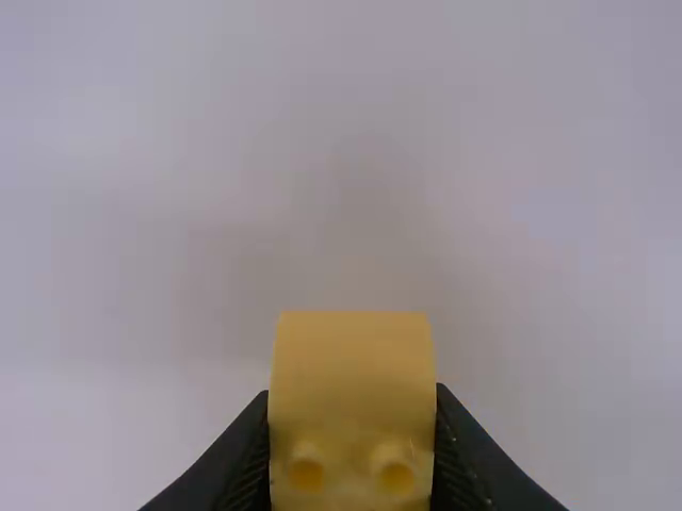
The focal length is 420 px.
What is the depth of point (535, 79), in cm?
12.3
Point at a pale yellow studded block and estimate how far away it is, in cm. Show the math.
Pixel: (352, 401)
Edge pixels: (269, 411), (435, 411)
Apparent size = 435 − 269 = 166 px
Real size ≈ 3.2 cm
Distance from the camera = focal length × real size / apparent size = 420 × 3.2 / 166 = 8.1 cm
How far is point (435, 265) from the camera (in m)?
0.135
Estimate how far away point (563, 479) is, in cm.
14.7
